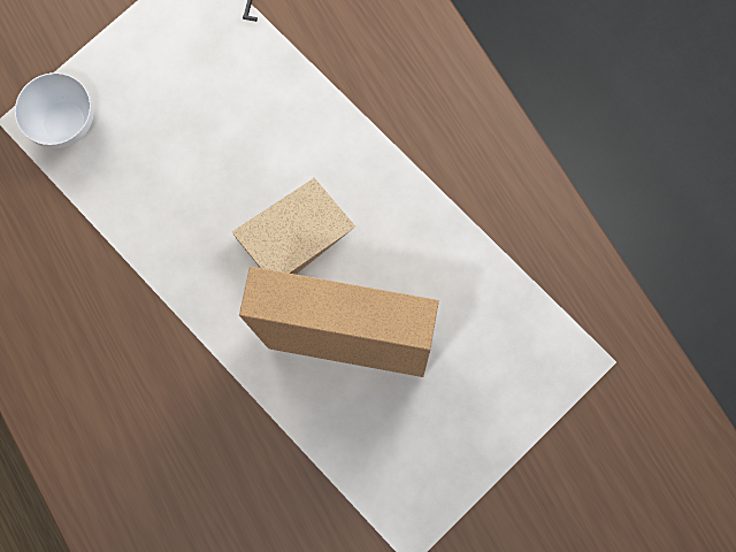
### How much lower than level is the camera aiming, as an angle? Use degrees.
78°

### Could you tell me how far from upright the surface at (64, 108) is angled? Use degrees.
89°

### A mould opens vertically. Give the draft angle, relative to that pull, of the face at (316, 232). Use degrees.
74°

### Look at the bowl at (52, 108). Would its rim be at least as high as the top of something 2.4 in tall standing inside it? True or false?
False

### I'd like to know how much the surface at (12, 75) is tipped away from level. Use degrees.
0°

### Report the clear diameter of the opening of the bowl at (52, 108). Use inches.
3.1 in

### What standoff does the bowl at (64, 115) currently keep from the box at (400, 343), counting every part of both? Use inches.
10.8 in

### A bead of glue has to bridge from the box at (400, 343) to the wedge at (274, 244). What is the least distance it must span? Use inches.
0.8 in

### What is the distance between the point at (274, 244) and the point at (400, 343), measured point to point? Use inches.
10.2 in

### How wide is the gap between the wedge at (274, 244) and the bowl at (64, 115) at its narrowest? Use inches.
7.6 in

